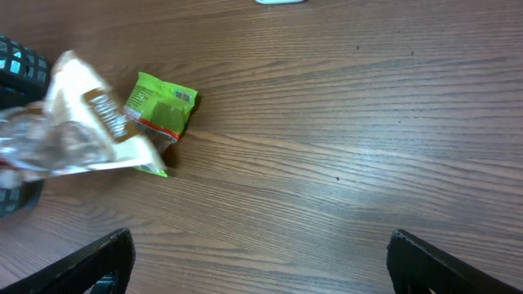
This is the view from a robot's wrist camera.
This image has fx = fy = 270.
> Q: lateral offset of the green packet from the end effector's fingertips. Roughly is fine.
17 cm to the left
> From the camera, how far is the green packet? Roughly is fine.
45 cm
